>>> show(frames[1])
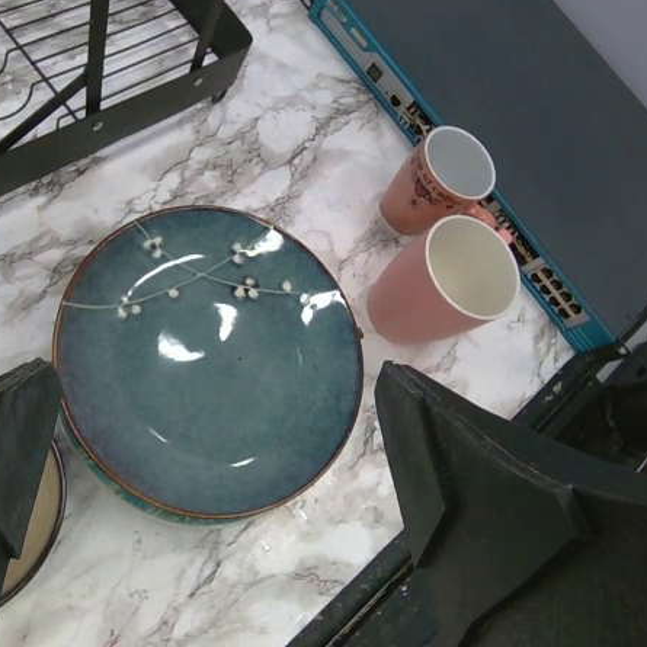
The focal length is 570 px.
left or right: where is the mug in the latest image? right
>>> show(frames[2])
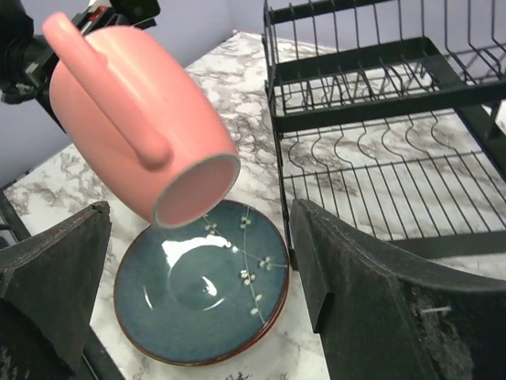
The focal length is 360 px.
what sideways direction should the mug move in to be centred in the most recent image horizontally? right
